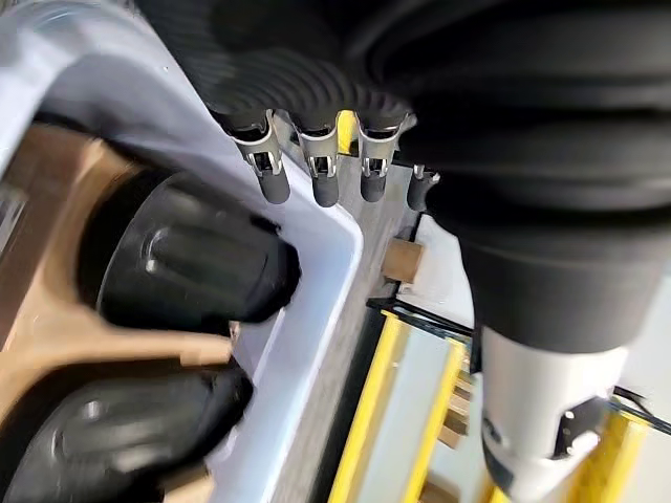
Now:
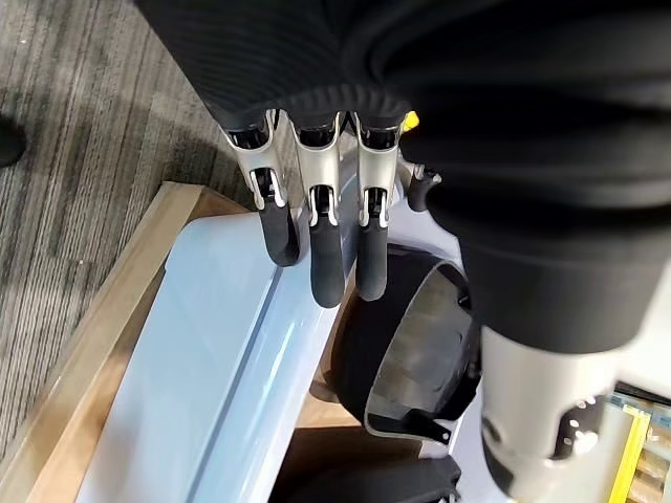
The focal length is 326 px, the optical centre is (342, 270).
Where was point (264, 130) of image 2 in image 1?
on the gripper
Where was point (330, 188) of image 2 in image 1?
moved
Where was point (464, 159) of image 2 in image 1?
on the gripper
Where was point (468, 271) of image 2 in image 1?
on the gripper
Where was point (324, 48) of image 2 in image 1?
on the gripper
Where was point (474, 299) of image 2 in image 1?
on the gripper
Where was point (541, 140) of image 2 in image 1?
on the gripper
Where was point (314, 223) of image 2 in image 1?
moved
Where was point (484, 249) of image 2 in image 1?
on the gripper
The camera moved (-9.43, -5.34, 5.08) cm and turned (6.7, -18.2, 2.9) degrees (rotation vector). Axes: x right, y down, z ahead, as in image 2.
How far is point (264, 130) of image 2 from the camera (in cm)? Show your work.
Same point in image 1: it moves with the camera, so can't triangulate
Depth ≈ 10.8 cm
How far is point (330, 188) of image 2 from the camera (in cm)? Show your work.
Same point in image 1: it moved, so can't triangulate
Depth ≈ 11.8 cm
